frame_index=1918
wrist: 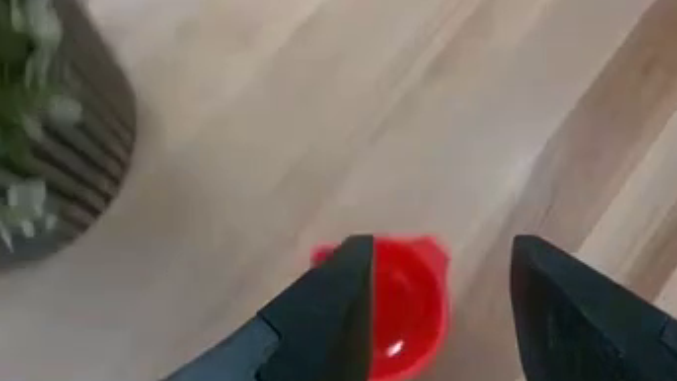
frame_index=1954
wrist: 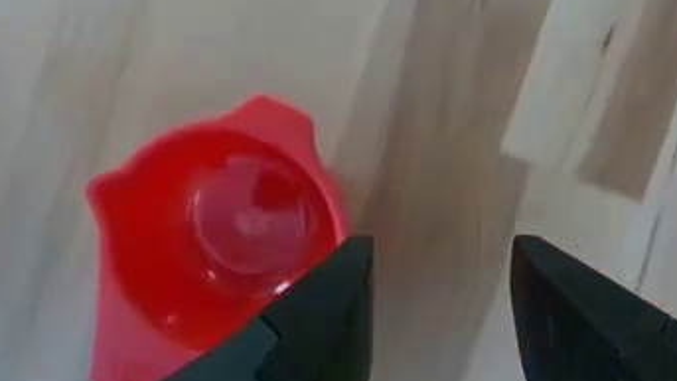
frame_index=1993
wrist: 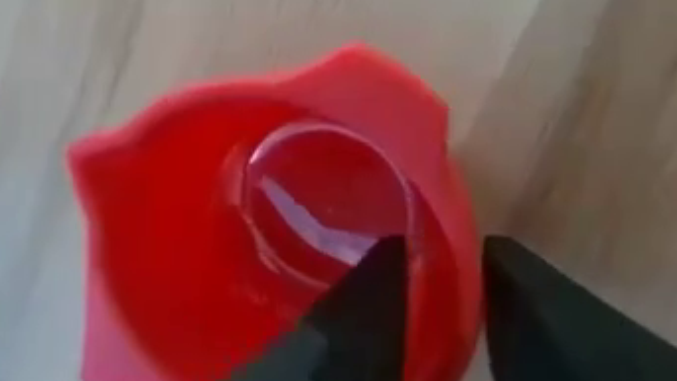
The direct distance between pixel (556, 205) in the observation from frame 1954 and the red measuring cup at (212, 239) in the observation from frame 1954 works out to 99 millimetres.
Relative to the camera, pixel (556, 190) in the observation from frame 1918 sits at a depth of 312 millimetres.
